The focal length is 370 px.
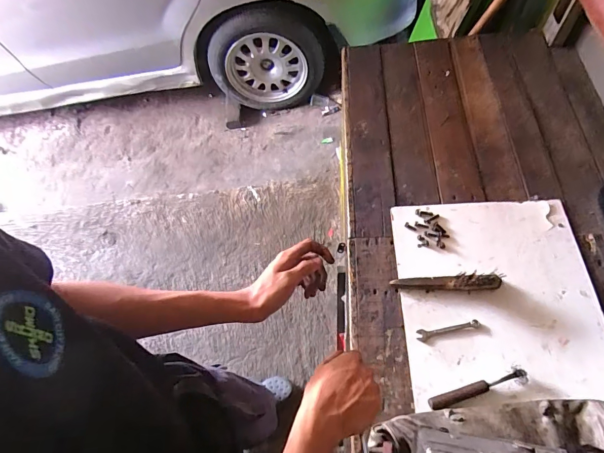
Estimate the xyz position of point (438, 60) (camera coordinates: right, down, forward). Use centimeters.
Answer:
(38.1, -46.3, 103.6)

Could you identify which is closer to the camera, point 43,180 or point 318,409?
point 318,409

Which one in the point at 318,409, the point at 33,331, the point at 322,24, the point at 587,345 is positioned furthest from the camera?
the point at 322,24

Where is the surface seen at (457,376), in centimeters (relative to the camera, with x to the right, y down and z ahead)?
(27.6, 26.6, 65.8)

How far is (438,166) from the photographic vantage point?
87.8 centimetres

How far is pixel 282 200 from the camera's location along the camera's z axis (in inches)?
63.67

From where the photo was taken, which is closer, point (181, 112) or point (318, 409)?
point (318, 409)

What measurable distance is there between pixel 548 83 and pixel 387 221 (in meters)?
0.632

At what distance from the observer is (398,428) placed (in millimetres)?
612

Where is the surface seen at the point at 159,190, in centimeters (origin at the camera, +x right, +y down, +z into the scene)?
(-69.1, -17.5, 180.0)

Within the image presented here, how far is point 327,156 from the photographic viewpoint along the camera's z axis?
1785mm

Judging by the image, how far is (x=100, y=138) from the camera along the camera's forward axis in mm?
2023

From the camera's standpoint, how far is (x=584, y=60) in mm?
945

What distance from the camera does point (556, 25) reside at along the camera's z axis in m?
0.998

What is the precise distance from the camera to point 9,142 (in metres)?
2.031

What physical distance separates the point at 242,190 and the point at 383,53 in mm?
850

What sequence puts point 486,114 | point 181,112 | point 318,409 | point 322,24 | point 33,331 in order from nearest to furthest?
point 33,331, point 318,409, point 486,114, point 322,24, point 181,112

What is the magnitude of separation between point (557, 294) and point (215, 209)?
1305mm

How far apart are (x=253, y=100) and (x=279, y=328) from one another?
1184mm

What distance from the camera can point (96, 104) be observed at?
6.963ft

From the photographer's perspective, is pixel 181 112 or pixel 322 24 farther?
pixel 181 112

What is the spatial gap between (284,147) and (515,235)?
1.320 metres

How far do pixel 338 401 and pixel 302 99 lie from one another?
1.738 metres
